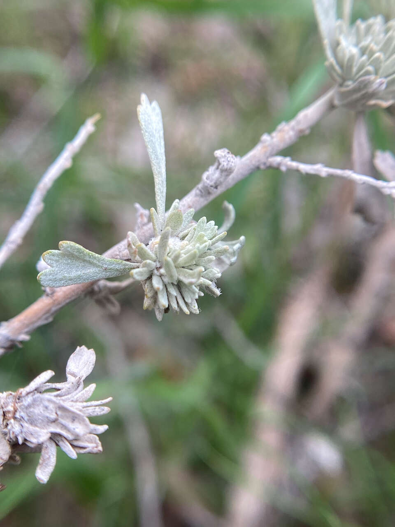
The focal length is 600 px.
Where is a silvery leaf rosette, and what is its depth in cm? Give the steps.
Pixel: (168, 248)
Edge pixels: (50, 286), (227, 203)
Apparent span = √((227 − 50)² + (286 − 203)²) = 195 px
Real span ≈ 2.2 cm
Depth = focal length × real span ÷ apparent span = 600 × 2.2 ÷ 195 = 6.8 cm
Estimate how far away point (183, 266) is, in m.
0.068
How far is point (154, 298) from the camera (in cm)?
6.9
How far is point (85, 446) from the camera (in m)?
0.066
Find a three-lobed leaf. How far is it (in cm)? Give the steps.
Pixel: (79, 266)
Edge pixels: (39, 274), (135, 265)
Apparent span = √((135 − 39)² + (274 − 265)²) = 96 px
Real span ≈ 1.1 cm
Depth = focal length × real span ÷ apparent span = 600 × 1.1 ÷ 96 = 6.9 cm
